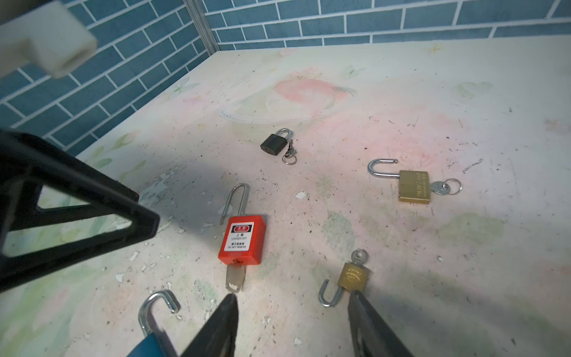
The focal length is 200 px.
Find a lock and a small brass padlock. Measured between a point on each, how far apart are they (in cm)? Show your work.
Lock: at (242, 242), depth ≈ 20.5 cm
Small brass padlock: at (354, 275), depth ≈ 17.2 cm
Difference across the image ≈ 10.4 cm
Depth difference = 20.5 - 17.2 = 3.3 cm
Distance = √(difference across the image² + depth difference²) = √(10.4² + 3.3²) = 10.9 cm
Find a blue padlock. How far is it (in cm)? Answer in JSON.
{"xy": [151, 345], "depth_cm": 17.6}
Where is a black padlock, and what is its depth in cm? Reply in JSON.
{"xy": [272, 145], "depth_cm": 30.1}
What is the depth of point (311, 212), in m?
0.230
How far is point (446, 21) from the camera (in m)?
0.388
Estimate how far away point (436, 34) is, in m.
0.407
